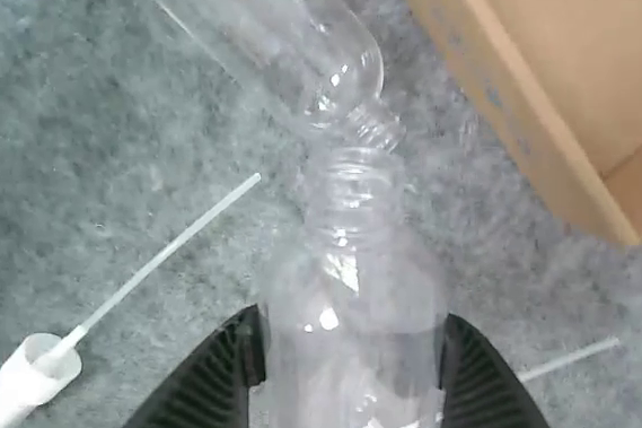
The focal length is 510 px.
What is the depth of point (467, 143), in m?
0.207
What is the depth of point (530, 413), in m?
0.094
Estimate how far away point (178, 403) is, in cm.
9.6
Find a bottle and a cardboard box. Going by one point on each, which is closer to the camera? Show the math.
Bottle: at (323, 355), depth ≈ 12.8 cm
Cardboard box: at (587, 67), depth ≈ 20.5 cm
Compare the depths: 12.8 < 20.5
Answer: bottle
